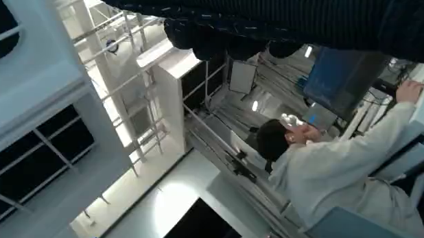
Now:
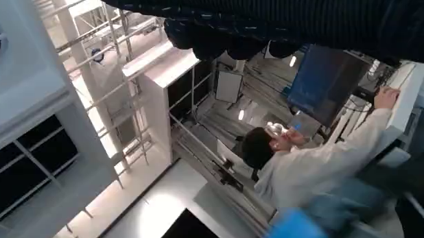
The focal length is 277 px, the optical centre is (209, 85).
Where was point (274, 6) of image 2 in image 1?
on the gripper
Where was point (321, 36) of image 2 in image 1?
on the gripper
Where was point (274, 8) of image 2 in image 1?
on the gripper
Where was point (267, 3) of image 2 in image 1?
on the gripper
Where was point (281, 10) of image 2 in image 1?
on the gripper
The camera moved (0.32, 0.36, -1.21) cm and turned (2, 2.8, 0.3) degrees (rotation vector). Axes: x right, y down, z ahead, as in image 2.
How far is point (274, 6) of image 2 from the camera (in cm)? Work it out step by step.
Match in image 1: it moves with the camera, so can't triangulate
Depth ≈ 6.5 cm
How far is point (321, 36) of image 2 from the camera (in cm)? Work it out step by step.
Match in image 1: it moves with the camera, so can't triangulate
Depth ≈ 6.4 cm
